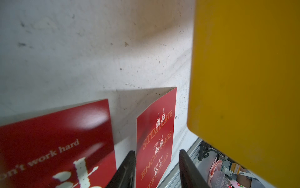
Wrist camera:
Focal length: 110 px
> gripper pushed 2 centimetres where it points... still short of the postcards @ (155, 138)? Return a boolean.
True
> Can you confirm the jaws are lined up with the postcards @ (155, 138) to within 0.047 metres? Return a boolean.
True
